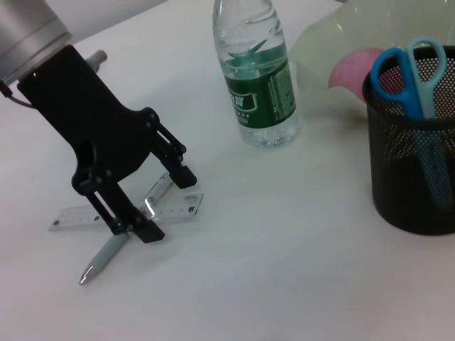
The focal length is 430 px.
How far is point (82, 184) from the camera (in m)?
0.308
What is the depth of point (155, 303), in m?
0.325
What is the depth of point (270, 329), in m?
0.286
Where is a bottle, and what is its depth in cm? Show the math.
Position in the image: (257, 77)
Edge pixels: (225, 77), (289, 64)
Size in the image = √((289 − 225)² + (77 − 64)²) = 65 px
Physical size ≈ 5.8 cm
Distance from the camera = focal length × physical size / size in the image = 430 × 5.8 / 65 = 38.4 cm
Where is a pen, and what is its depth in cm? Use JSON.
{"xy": [106, 256], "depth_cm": 36.5}
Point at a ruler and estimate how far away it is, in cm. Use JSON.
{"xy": [178, 207], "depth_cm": 38.9}
